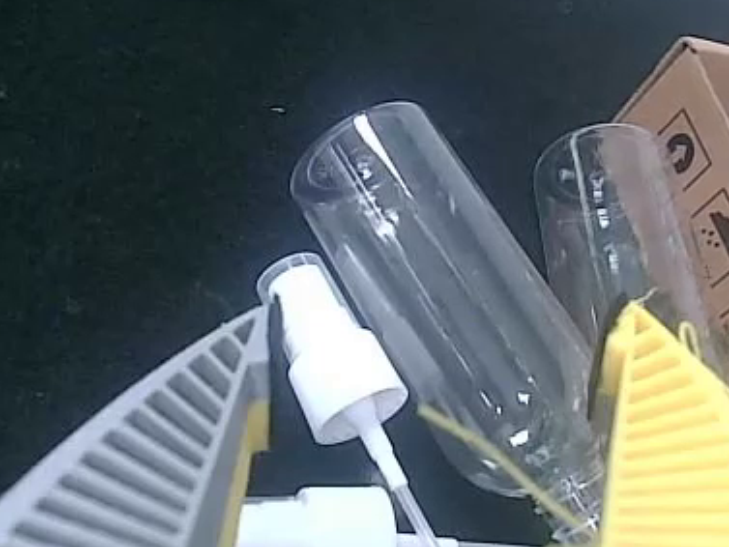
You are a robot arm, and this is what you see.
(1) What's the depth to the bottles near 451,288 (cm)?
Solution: 20.0 cm
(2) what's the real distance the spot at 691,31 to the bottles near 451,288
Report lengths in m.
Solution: 0.237 m
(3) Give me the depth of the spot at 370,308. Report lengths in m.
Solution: 0.205 m
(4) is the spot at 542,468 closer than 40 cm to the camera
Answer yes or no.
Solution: yes
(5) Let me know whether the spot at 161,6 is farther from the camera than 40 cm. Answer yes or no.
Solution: no
